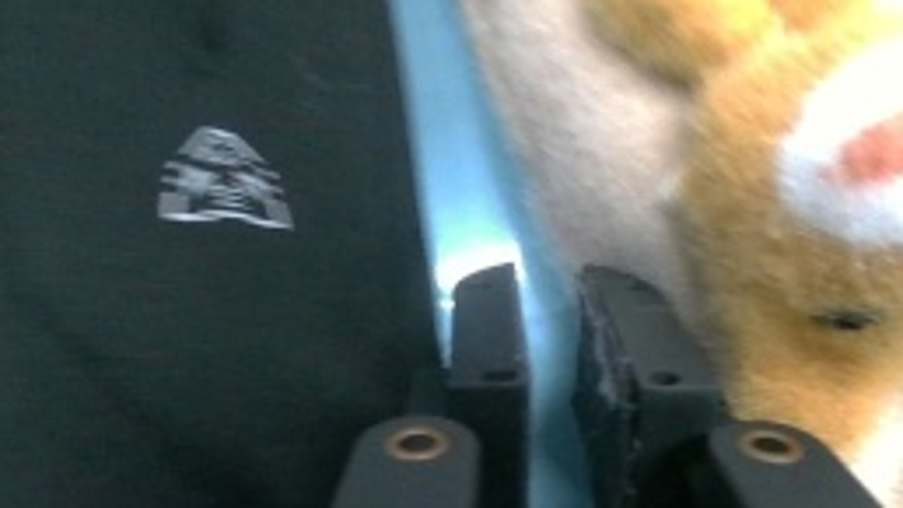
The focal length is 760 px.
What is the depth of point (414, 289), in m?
0.109
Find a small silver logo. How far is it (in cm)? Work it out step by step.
Position in the image: (218, 183)
Edge pixels: (164, 171), (276, 180)
Size in the image = √((276 - 164)² + (180 - 171)²) = 112 px
Real size ≈ 1.5 cm
Depth = focal length · real size / size in the image = 760 · 1.5 / 112 = 10.2 cm
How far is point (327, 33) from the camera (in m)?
0.109
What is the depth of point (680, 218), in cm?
9.8
